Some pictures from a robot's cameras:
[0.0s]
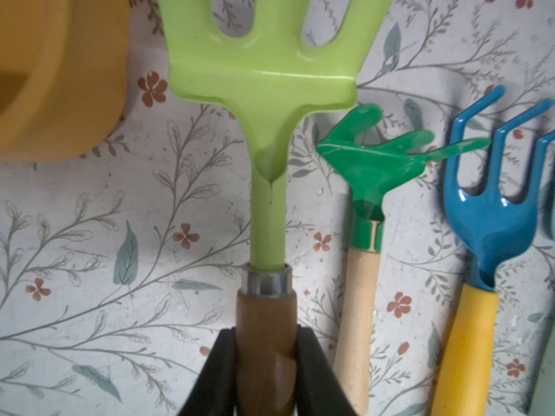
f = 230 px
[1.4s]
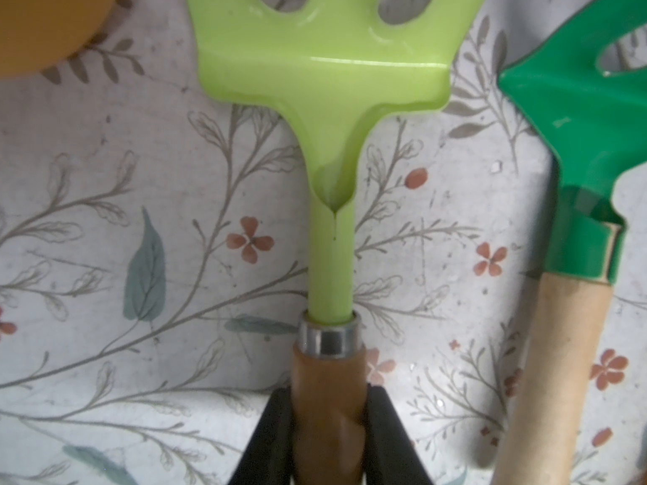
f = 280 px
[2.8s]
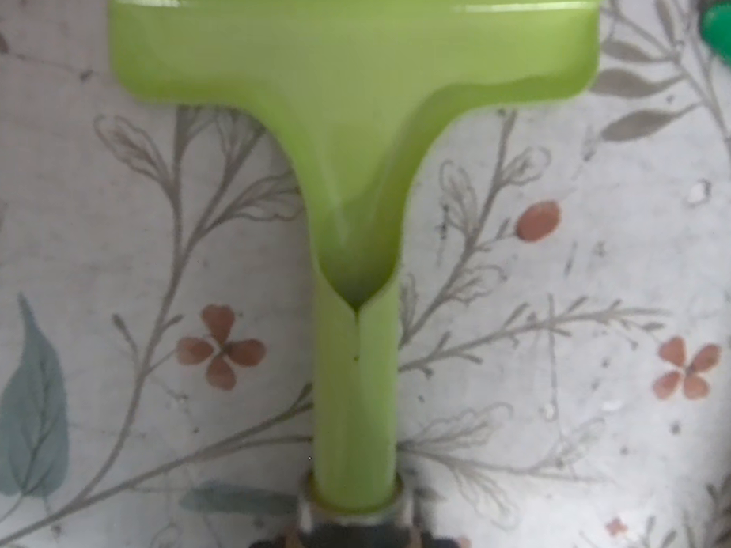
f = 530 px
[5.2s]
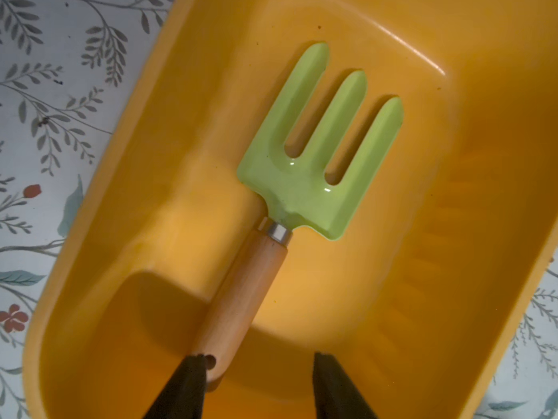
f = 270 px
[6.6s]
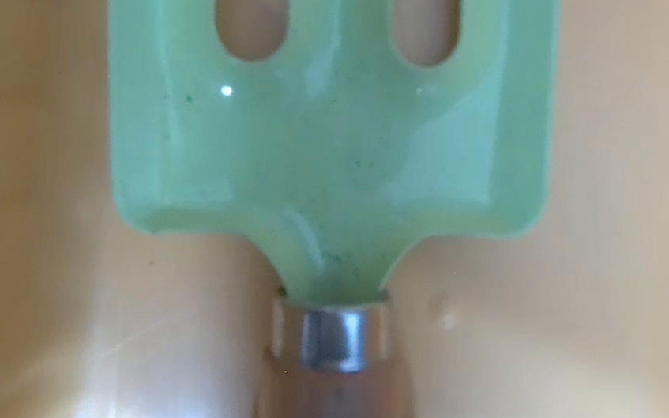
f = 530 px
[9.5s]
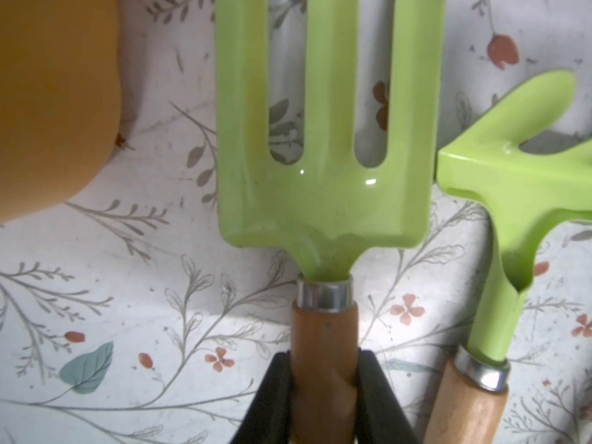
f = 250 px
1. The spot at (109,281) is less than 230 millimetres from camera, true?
Yes
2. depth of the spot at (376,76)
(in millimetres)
84 millimetres
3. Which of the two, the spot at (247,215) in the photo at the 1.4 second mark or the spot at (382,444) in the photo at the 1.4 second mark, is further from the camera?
The spot at (247,215) in the photo at the 1.4 second mark
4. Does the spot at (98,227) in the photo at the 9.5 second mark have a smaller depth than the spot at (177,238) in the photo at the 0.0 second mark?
Yes
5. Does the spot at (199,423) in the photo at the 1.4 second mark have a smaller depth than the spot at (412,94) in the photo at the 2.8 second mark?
No
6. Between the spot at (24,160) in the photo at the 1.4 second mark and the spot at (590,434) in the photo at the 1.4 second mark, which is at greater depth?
The spot at (590,434) in the photo at the 1.4 second mark
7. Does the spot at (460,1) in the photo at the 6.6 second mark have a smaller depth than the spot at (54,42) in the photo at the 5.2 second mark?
Yes
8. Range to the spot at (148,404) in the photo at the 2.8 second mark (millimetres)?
93 millimetres
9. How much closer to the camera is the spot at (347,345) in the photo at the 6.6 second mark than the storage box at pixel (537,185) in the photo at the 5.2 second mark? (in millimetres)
52 millimetres
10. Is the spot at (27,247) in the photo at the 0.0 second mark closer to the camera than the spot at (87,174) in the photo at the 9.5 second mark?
No
